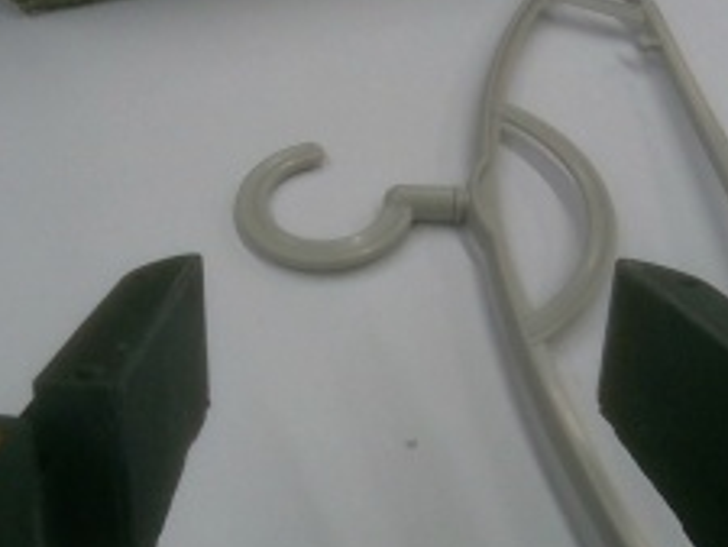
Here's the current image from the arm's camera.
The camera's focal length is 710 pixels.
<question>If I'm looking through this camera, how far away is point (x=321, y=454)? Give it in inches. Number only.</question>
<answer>7.9</answer>
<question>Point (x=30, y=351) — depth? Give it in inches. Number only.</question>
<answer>8.4</answer>
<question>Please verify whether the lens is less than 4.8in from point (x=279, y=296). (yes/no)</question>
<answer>No.</answer>
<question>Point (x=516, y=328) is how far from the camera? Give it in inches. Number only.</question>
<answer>8.9</answer>
